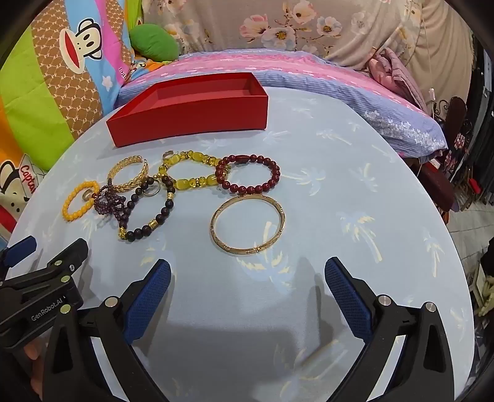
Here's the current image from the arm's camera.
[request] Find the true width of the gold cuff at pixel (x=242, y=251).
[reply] 62mm
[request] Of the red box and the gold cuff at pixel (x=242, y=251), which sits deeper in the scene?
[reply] The red box
